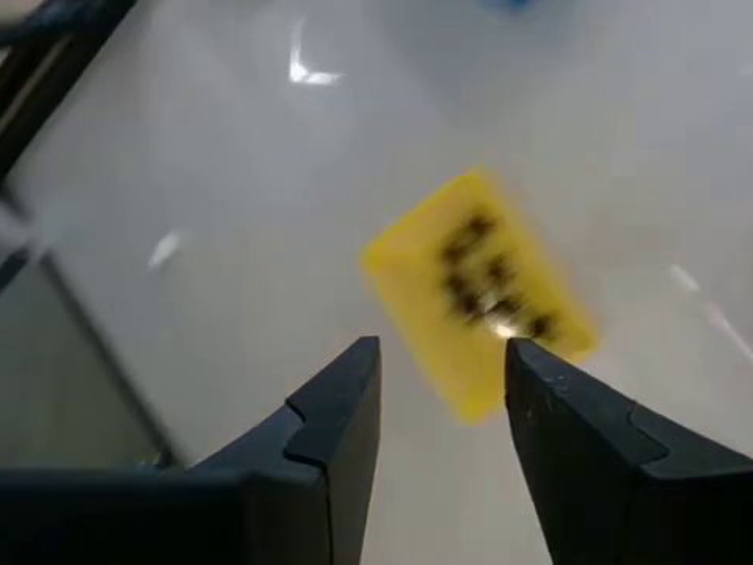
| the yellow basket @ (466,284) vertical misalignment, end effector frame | 9.6 cm down. |
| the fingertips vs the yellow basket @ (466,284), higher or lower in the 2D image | Lower. |
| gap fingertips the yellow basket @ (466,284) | 31.2 cm. |
